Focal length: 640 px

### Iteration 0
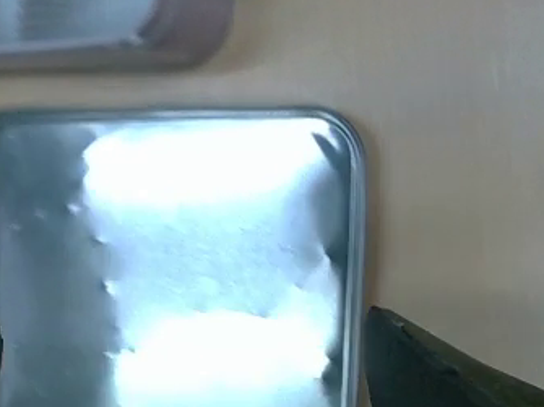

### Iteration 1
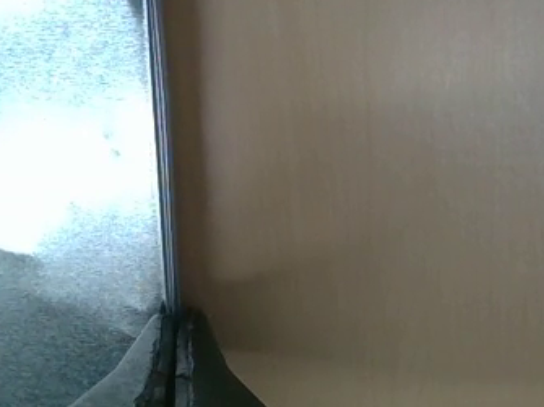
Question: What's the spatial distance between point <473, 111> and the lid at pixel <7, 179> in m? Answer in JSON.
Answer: {"value_m": 0.10}

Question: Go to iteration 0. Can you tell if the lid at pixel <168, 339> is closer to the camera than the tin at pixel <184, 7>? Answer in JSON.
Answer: {"value": false}

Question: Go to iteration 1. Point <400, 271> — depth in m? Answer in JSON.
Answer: {"value_m": 0.14}

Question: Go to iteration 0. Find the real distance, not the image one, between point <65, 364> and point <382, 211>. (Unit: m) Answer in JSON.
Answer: {"value_m": 0.16}

